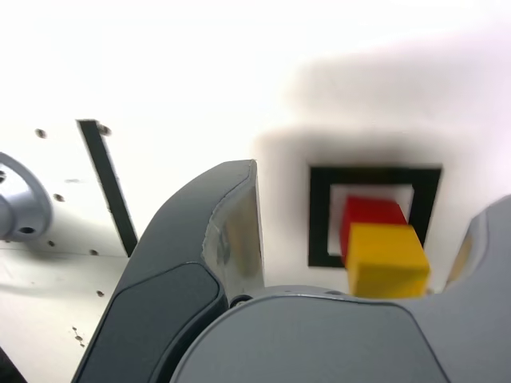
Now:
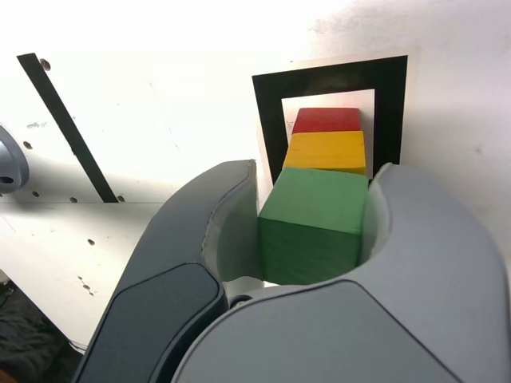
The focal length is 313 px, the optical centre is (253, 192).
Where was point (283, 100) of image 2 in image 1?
[331, 185]
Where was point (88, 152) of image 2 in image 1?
[125, 211]
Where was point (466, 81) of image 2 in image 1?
[488, 191]
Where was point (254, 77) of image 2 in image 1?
[311, 167]
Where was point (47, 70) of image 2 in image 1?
[105, 135]
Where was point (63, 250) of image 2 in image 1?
[64, 299]
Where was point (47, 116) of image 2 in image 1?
[90, 175]
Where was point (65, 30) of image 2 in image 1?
[136, 106]
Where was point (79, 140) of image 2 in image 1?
[119, 199]
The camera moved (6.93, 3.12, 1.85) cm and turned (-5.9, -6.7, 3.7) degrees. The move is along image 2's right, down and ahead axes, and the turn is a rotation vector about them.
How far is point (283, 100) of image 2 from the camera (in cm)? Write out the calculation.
In image 1: (331, 185)
Lens distortion: small
With the camera's turn undone = (331, 185) rotated by (5.9, 6.7, -3.7) degrees = (370, 145)
Disparity in x = 370 - 283 = 87 px
Pixels from centre = 370 - 253 = 117 px
Depth = (focal length * move right - pixels from centre * move ahead) / disparity = (313 * 6.93 - 117 * 1.85) / 87 = (2169.09 - 216.45) / 87 = 1952.64 / 87 = 22.4 cm
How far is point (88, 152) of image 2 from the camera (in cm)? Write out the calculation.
In image 1: (125, 211)
Lens distortion: small
With the camera's turn undone = (125, 211) rotated by (5.9, 6.7, -3.7) degrees = (167, 185)
Disparity in x = 167 - 88 = 79 px
Pixels from centre = 167 - 253 = -86 px
Depth = (focal length * move right - pixels from centre * move ahead) / disparity = (313 * 6.93 - (-86) * 1.85) / 79 = (2169.09 - (-159.1)) / 79 = 2328.19 / 79 = 29.5 cm
